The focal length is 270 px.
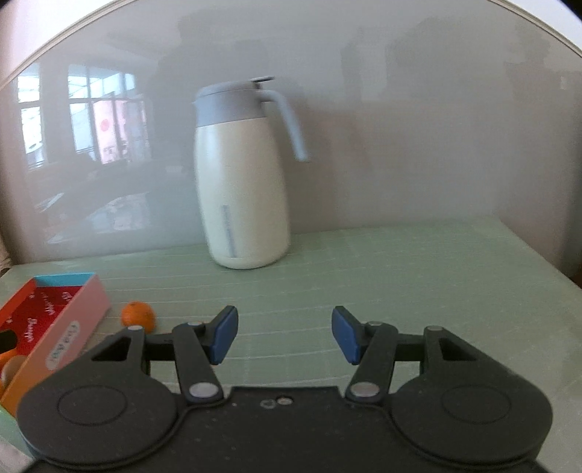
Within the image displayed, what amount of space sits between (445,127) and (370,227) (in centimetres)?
25.0

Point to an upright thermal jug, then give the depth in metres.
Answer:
(242,195), 0.354 metres

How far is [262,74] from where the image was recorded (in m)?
0.403

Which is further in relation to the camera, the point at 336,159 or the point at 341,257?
the point at 336,159

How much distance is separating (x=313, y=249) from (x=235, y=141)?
0.204 meters

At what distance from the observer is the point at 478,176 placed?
0.468m

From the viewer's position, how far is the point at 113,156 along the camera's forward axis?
1.463 ft

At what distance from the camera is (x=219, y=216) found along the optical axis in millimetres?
365

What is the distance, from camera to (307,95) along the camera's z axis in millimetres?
418

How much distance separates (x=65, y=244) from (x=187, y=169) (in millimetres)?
401

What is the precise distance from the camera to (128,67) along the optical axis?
14.93 inches

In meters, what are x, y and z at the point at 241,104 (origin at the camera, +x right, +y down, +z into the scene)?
(-0.064, -0.171, 0.323)

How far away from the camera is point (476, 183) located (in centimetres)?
47.2

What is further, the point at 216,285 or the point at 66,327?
the point at 216,285

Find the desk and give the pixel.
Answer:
(401, 269)

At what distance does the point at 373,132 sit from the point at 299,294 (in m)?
0.306

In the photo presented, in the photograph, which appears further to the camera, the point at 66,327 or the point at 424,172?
the point at 424,172

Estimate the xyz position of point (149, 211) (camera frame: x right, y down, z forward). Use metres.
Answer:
(-0.278, -0.052, 0.491)

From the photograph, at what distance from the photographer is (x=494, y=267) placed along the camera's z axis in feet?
1.069
